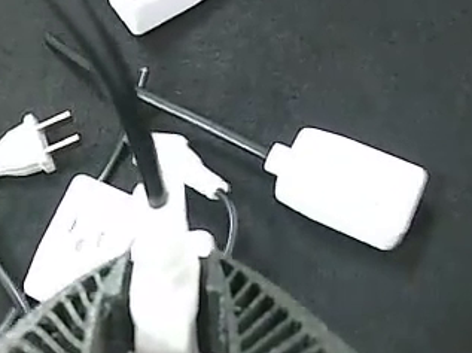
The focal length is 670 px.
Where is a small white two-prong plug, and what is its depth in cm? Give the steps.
Location: (21, 154)
Edges: (18, 125), (26, 174)
Apparent span = √((26 - 18)² + (174 - 125)²) = 50 px
True span ≈ 2.0 cm
Distance = focal length × true span / apparent span = 670 × 2.0 / 50 = 26.8 cm
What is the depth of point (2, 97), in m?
0.30
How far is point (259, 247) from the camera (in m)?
0.26
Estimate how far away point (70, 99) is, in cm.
29.7
